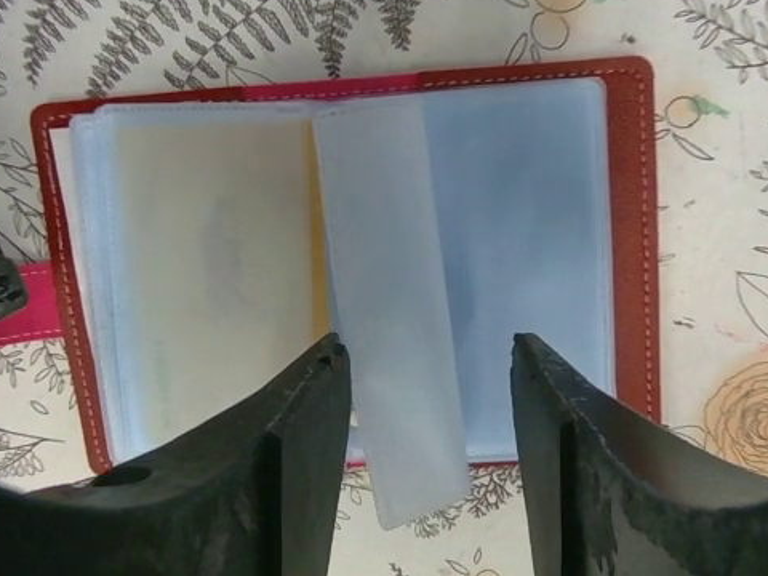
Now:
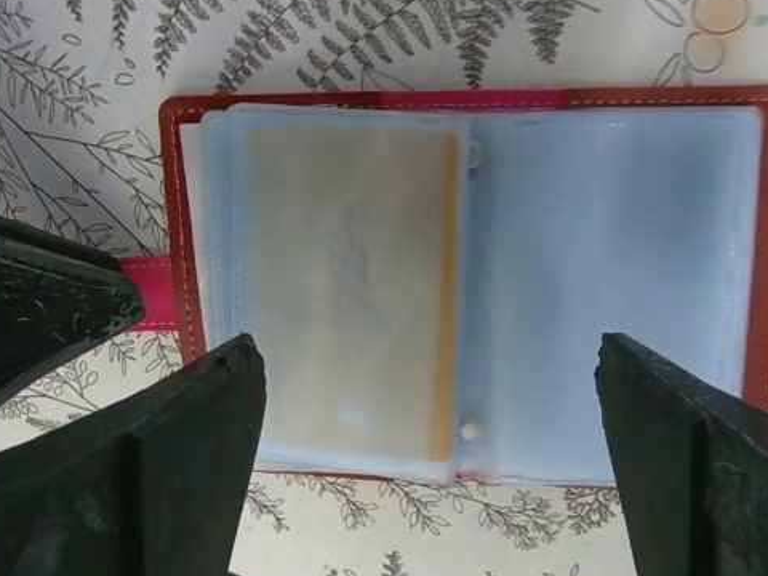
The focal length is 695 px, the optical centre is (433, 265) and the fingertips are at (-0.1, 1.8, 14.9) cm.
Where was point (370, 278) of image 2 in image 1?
[244, 269]
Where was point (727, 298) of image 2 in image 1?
[593, 268]
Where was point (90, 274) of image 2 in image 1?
out of view
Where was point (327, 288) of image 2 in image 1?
[203, 282]
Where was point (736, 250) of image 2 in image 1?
[596, 220]
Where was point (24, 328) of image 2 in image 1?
out of view
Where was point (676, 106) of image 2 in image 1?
[525, 82]
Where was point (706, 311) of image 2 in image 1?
[575, 283]
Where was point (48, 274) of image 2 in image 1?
out of view
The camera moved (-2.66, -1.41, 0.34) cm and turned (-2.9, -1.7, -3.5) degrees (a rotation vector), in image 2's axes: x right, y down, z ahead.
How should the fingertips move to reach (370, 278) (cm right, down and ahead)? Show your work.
Same point in image 1: (244, 269)
Lens distortion: small
With the camera's turn undone = (244, 269) rotated by (2.9, 1.7, 3.5) degrees = (267, 223)
Shift in x = 267 - 370 = -103 px
Pixels from centre = 267 - 433 = -166 px
Depth = (focal length * move right - pixels from centre * move ahead) / shift = (695 * (-2.66) - (-166) * 0.34) / (-103) = (-1848.7 - (-56.44)) / (-103) = -1792.26 / (-103) = 17.4 cm
Right of the camera = (x - centre x) * depth / focal length = (370 - 433) * 17.4 / 695 = -1.6 cm
Down from the camera = (y - centre y) * depth / focal length = (278 - 265) * 17.4 / 695 = 0.3 cm
Offset = (right, down, depth) - fingertips = (-1.6, 0.3, 17.4) - (-0.1, 1.8, 14.9) = (-1.5, -1.5, 2.5) cm
Between the fingers? no
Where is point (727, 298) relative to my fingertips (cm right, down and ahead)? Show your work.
Same point in image 1: (593, 268)
Lens distortion: small
With the camera's turn undone = (593, 268) rotated by (2.9, 1.7, 3.5) degrees = (616, 243)
Shift in x = 616 - 727 = -111 px
Pixels from centre = 616 - 433 = 183 px
Depth = (focal length * move right - pixels from centre * move ahead) / shift = (695 * (-2.66) - 183 * 0.34) / (-111) = (-1848.7 - 62.22) / (-111) = -1910.92 / (-111) = 17.2 cm
Right of the camera = (x - centre x) * depth / focal length = (727 - 433) * 17.2 / 695 = 7.3 cm
Down from the camera = (y - centre y) * depth / focal length = (298 - 265) * 17.2 / 695 = 0.8 cm
Offset = (right, down, depth) - fingertips = (7.3, 0.8, 17.2) - (-0.1, 1.8, 14.9) = (7.4, -1.0, 2.3) cm
Between the fingers? no
